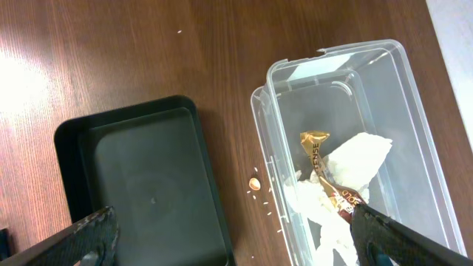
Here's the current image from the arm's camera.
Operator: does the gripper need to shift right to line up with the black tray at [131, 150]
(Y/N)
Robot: N
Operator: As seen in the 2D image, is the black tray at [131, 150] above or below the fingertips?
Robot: In the 2D image, the black tray at [131, 150] is above the fingertips.
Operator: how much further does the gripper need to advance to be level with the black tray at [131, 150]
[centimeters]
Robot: 23 cm along the approach axis.
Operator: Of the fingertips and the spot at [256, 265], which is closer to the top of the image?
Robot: The fingertips are nearer the top of the image than the spot at [256, 265].
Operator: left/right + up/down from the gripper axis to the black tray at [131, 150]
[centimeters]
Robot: It's 16 cm left and 10 cm down.
